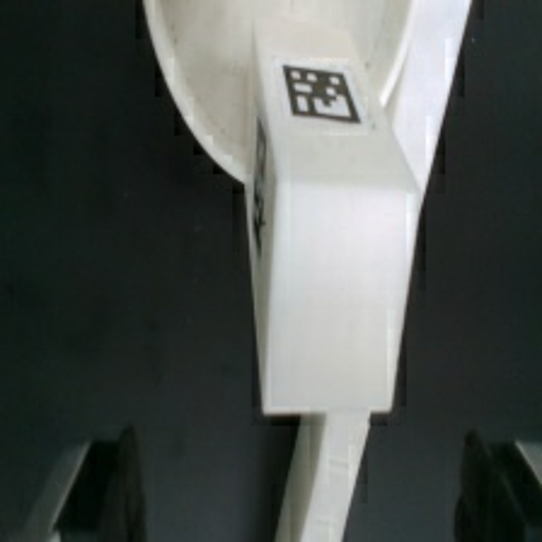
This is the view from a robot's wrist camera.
| the white stool leg at (327,243) distance from the point at (453,427) (inches) | 7 |
| sensor-to-white stool leg at (327,243) distance (inches) | 4 |
| depth reading for the round seat at (189,68) (inches) | 6 |
| the point at (327,143) camera range (inches) | 4 |
